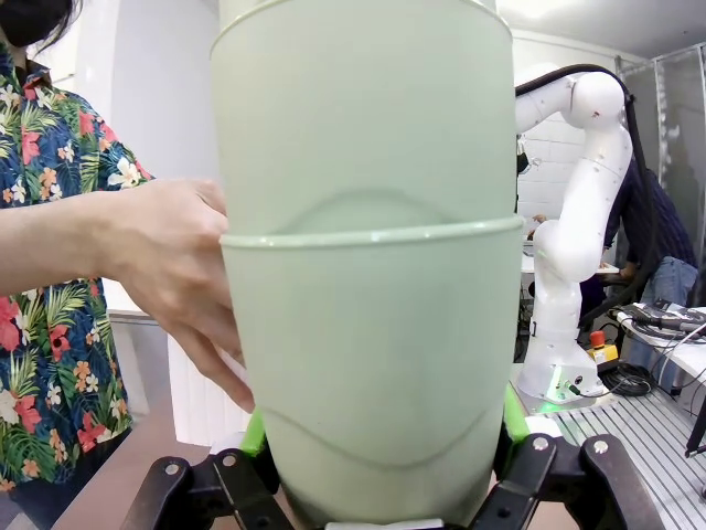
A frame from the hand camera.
Input: Between the point at 117,290 and the stacked cups at pixel 370,287, which is further from where the shot was taken?
Output: The point at 117,290.
Input: Depth reading at the point at 578,56? Roughly is fine. Spell it out.
Output: Three hundred eighteen centimetres.
Input: How far into the scene is the point at 418,260, counting from the camera? Roughly is fine. Spell it out.
Output: Seven centimetres.
Input: which one closer to camera, the point at 75,225 or the point at 161,378?
Output: The point at 75,225.
Input: Between the stacked cups at pixel 370,287 and the point at 578,56, what's the distance? Roughly is fine. Spell it out.
Output: Four hundred forty-two centimetres.
Input: So how far away from us is the point at 546,192 in this picture? Roughly is fine. Spell it out.
Output: Three hundred forty-three centimetres.
Input: depth from camera for the point at 332,67
Roughly is fine. Spell it out.
Output: Six centimetres.
Input: Estimate, in the real 3D scene, the distance from the point at 75,225 to the point at 161,378. Roughly is fine. Spell it out.
Output: Two hundred twenty-nine centimetres.
